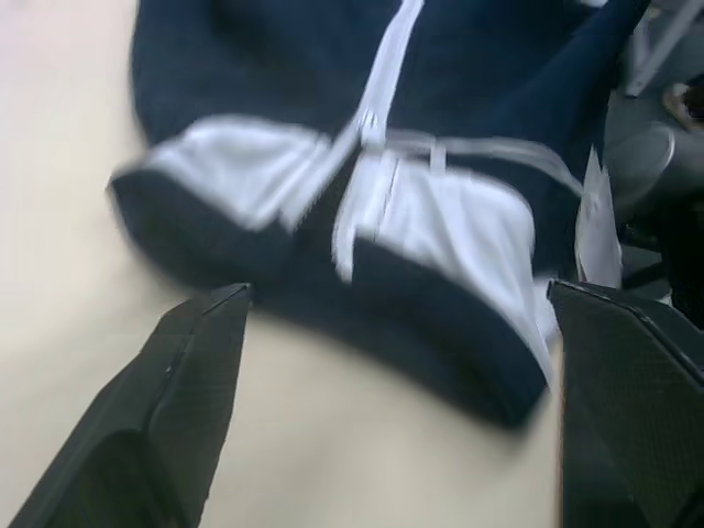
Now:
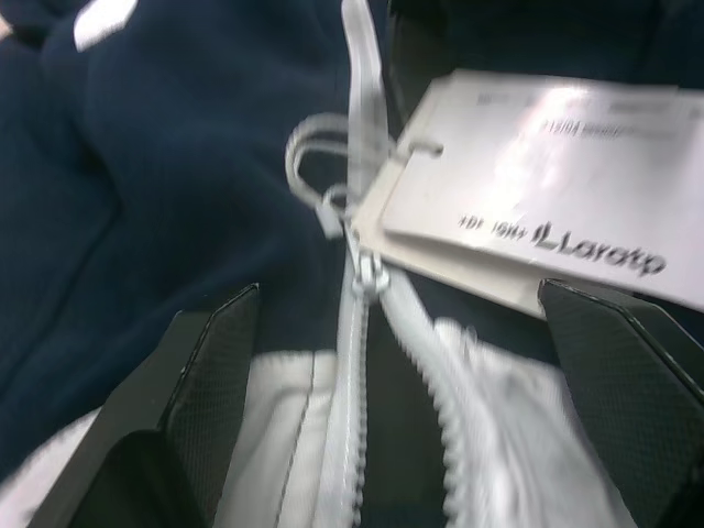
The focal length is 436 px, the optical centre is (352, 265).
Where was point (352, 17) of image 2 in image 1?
out of view
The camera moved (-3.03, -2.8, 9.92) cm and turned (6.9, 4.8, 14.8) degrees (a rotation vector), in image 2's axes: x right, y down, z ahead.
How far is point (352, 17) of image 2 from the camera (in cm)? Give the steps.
Match in image 1: out of view, so can't triangulate
Depth: about 15.7 cm
